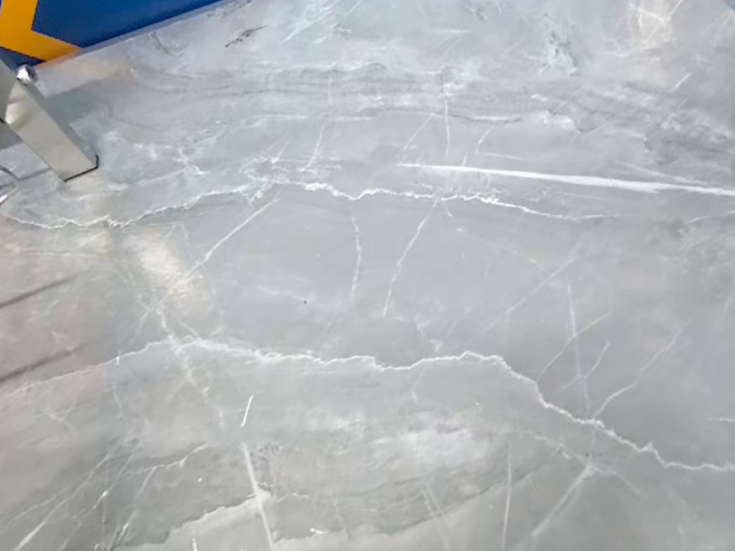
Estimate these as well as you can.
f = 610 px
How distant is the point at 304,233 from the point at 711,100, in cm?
20.5 cm
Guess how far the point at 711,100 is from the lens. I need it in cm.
26.8 cm
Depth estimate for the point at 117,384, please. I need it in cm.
28.3 cm
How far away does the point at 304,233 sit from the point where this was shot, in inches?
11.8 in
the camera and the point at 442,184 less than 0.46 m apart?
Yes
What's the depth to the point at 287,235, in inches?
11.9 in
